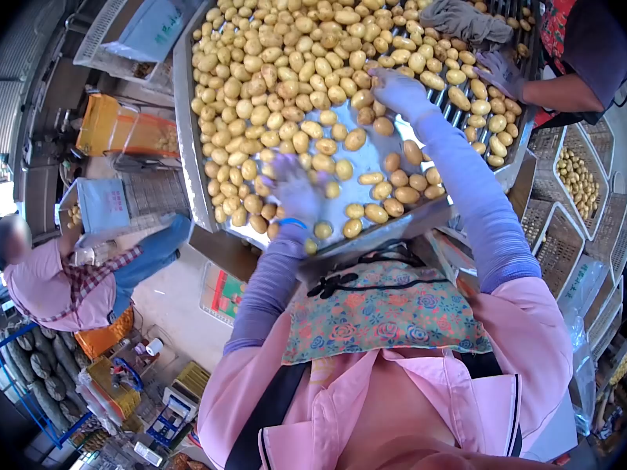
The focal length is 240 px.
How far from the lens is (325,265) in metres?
0.546

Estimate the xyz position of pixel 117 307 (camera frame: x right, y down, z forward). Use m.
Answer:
(-0.915, 0.338, 0.805)

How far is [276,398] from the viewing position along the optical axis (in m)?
0.194

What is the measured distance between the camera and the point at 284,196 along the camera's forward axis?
1.685 feet

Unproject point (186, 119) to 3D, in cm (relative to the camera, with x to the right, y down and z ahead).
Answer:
(-33.4, -30.3, 51.5)

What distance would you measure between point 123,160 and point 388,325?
117.0 cm

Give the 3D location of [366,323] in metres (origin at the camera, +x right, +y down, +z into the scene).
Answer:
(0.057, 0.095, 0.243)

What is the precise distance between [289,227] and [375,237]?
0.187 m

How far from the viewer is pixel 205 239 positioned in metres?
0.848

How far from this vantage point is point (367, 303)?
27.1 cm

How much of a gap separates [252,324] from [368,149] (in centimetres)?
43.6

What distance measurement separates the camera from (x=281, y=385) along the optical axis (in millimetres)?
207

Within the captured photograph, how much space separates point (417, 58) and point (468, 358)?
1.875ft

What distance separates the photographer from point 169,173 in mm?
1342

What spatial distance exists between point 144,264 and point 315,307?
4.090 ft

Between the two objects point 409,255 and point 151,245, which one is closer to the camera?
point 409,255

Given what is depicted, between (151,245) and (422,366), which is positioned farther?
(151,245)

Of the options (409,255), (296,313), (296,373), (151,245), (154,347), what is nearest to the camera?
(296,373)

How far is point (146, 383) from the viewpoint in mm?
1956

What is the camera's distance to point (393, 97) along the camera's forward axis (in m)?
0.347

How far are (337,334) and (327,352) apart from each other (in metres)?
0.028

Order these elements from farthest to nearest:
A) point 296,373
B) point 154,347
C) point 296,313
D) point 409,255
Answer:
point 154,347, point 409,255, point 296,313, point 296,373
